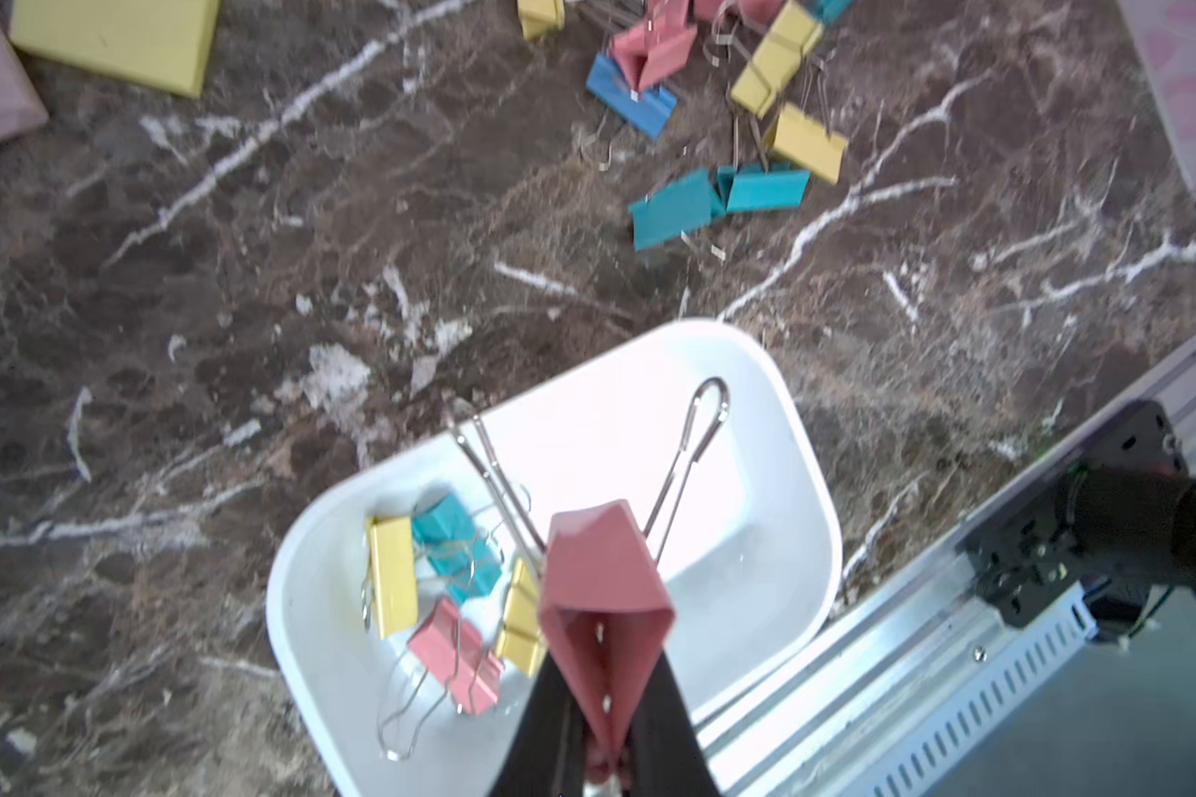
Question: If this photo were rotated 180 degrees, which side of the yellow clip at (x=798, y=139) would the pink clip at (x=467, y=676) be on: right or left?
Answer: Right

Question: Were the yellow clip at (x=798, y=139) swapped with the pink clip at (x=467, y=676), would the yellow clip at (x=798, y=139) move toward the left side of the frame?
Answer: Yes

